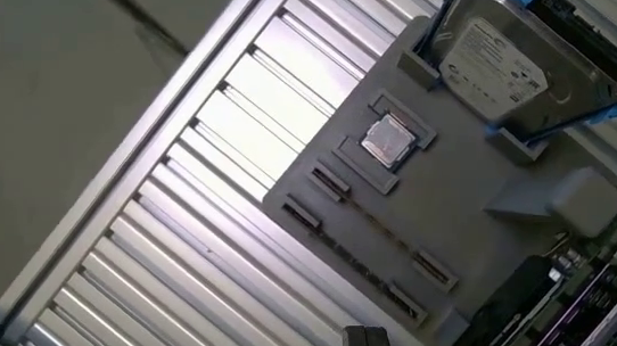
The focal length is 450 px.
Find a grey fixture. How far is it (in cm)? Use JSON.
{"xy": [468, 208], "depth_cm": 36.4}
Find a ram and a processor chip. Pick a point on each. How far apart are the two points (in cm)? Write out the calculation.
Ram: pixel (377, 225), depth ≈ 36.6 cm
Processor chip: pixel (387, 139), depth ≈ 35.4 cm
Gap across the image ≈ 6.9 cm
Depth gap = 36.6 - 35.4 = 1.2 cm
Straight-line distance = √(gap across the image² + depth gap²) = √(6.9² + 1.2²) = 7.0 cm
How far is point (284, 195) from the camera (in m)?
0.366
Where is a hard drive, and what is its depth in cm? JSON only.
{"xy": [513, 49], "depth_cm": 24.7}
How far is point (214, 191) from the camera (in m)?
0.378
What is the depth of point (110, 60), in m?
1.161
